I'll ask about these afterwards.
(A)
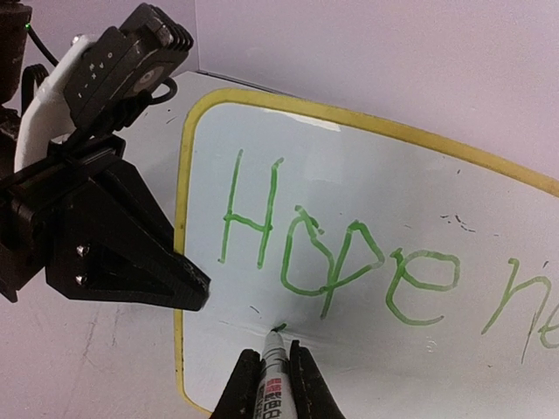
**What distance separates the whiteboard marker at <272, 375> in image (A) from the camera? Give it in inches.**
Approx. 2.9 in

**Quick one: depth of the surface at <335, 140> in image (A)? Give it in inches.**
Approx. 4.4 in

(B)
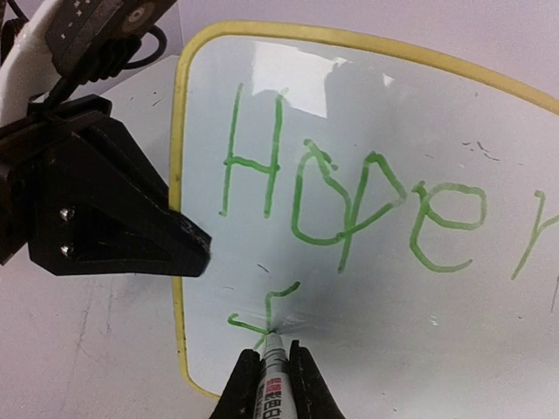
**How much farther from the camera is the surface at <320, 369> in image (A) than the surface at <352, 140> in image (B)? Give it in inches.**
1.6 in

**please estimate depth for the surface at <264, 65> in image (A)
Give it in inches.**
Approx. 23.4 in

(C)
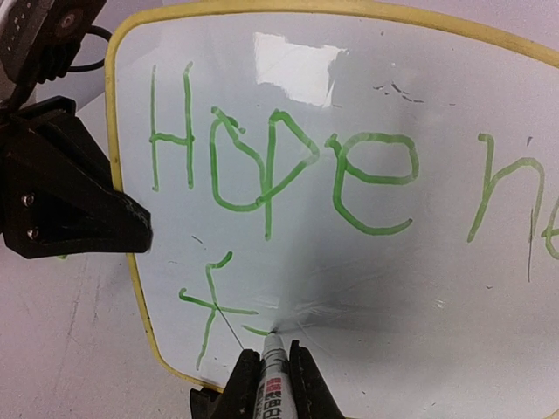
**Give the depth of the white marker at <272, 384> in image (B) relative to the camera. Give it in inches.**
Approx. 2.7 in

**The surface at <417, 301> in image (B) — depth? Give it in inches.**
Approx. 4.7 in

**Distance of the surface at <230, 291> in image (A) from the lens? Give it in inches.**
Approx. 5.8 in

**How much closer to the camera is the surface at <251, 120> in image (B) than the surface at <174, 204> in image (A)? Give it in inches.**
9.8 in

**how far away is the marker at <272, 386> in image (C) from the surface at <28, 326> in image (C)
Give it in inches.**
Approx. 11.9 in

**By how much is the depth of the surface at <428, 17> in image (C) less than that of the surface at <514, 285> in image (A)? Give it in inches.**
1.1 in

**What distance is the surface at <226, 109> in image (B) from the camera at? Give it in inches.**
Approx. 4.4 in

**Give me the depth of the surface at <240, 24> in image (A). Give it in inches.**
Approx. 21.9 in

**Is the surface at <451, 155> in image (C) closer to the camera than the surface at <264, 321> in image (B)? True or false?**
True

